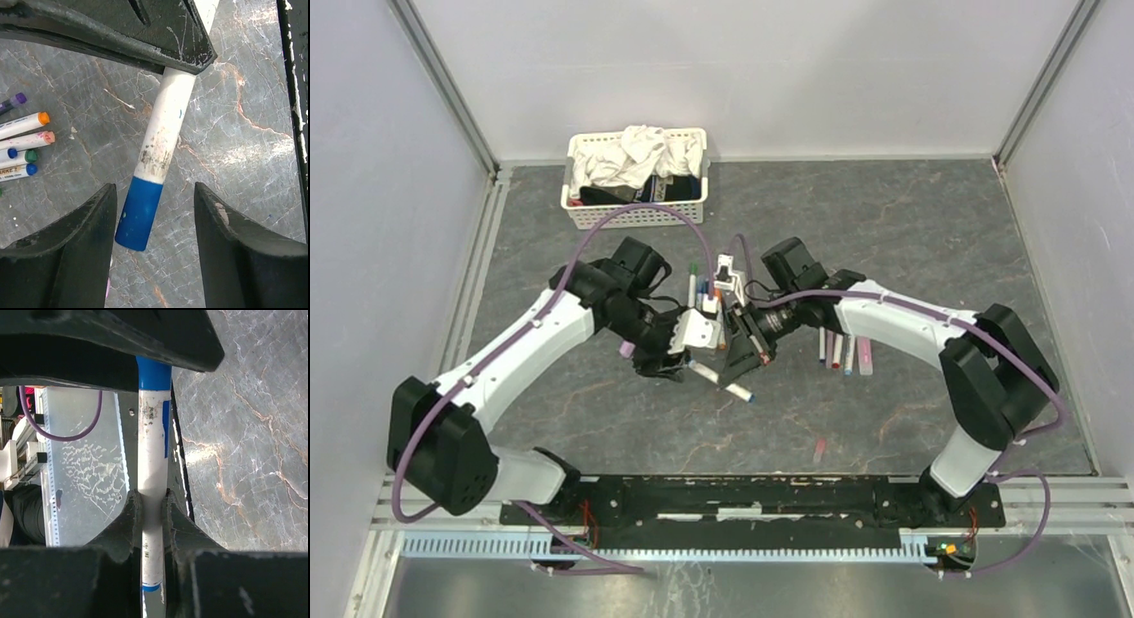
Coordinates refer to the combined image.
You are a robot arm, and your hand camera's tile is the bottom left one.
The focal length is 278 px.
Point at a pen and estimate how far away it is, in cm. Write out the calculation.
Location: (154, 451)
Edges: (138, 487), (166, 487)
Size in pixels = 166 - 138 = 28 px
Real size ≈ 1.4 cm
Distance = focal length * real size / size in pixels = 278 * 1.4 / 28 = 13.9 cm
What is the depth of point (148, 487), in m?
0.134
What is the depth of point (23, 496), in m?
0.924
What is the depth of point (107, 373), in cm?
13.8
